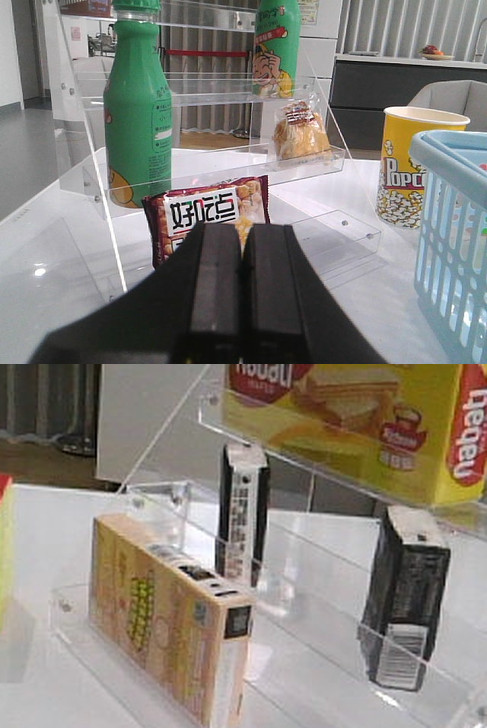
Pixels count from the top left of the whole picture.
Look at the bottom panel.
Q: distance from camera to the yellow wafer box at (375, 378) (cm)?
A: 45.3 cm
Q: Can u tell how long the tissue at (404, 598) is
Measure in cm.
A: 8.4 cm
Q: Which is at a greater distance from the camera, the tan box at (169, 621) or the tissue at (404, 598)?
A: The tan box
